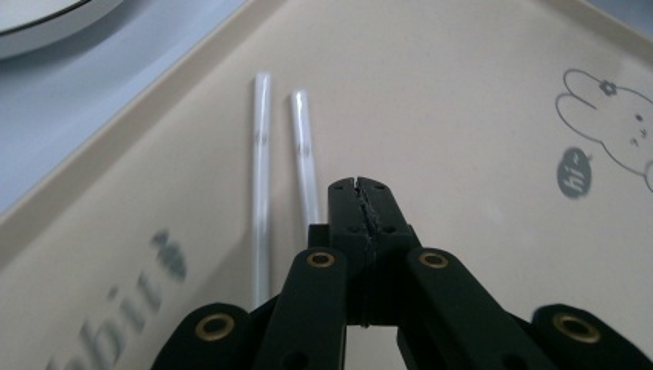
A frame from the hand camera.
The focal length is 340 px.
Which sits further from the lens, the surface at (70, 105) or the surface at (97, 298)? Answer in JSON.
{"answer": "surface at (70, 105)"}
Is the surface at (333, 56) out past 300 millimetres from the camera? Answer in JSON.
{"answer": false}
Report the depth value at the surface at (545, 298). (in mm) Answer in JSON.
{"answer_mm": 144}
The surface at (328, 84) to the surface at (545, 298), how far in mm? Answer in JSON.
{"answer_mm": 139}
